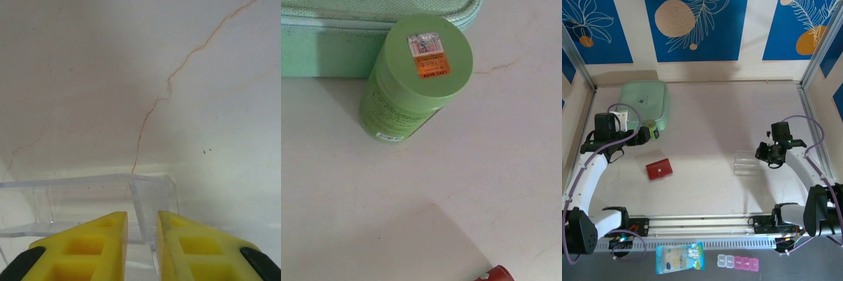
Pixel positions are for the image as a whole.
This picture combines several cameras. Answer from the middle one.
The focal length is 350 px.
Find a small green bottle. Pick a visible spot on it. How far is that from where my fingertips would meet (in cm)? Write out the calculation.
Where the fingertips would meet: at (432, 246), depth ≈ 9.4 cm
Small green bottle: at (413, 77), depth ≈ 17.3 cm
Forward = object depth − fingertip depth = 17.3 − 9.4 = 7.9 cm
Right of the fingertips ≈ -0.8 cm
Down from the fingertips ≈ -5.4 cm
Straight-line distance = √(forward² + right² + down²) = √(7.9² + (-0.8)² + (-5.4)²) = 9.6 cm
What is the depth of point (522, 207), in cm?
28.8
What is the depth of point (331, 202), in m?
0.245
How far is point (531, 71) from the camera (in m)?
0.332
